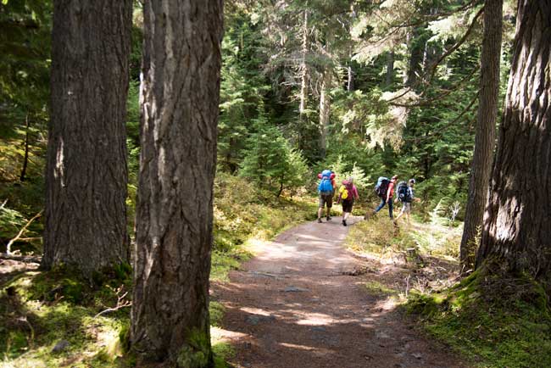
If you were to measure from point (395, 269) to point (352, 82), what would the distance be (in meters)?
22.7

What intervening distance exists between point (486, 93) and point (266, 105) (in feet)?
69.8

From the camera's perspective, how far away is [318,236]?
38.2 feet

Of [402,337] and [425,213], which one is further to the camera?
[425,213]

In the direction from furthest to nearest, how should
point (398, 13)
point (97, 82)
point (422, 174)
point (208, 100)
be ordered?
point (422, 174) → point (398, 13) → point (97, 82) → point (208, 100)

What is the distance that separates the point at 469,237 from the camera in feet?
22.4

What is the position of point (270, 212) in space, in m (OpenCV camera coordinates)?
(-0.18, 1.10, 13.70)

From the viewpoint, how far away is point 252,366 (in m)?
3.49

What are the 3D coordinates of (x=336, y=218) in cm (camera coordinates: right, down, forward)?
(264, 147, 1517)

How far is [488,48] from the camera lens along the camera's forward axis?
676 centimetres

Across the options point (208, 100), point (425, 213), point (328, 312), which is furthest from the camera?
point (425, 213)

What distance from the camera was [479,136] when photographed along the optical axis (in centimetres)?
703

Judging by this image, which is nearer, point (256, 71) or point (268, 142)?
point (268, 142)

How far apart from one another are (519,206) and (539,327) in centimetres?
138

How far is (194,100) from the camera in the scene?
2.61m

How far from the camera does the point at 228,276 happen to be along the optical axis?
7.20 meters

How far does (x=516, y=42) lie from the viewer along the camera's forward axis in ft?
14.7

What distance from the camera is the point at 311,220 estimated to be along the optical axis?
1499 centimetres

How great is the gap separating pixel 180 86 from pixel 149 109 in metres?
0.29

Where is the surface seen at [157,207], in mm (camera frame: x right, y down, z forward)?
(-895, 176, 2674)

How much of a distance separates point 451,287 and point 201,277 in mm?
3686

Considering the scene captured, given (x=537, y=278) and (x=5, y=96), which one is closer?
(x=537, y=278)

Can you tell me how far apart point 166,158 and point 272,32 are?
66.5ft
